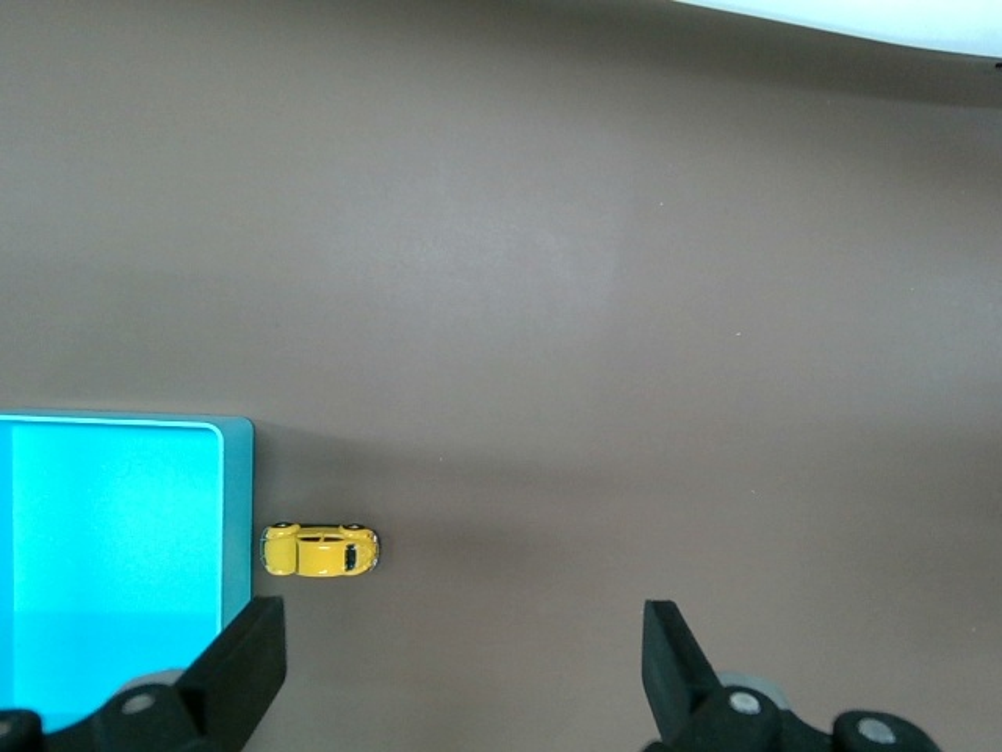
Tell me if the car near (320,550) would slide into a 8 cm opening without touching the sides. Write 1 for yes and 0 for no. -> 1
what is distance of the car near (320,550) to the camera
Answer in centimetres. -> 57.8 cm
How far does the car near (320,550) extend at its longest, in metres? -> 0.114 m
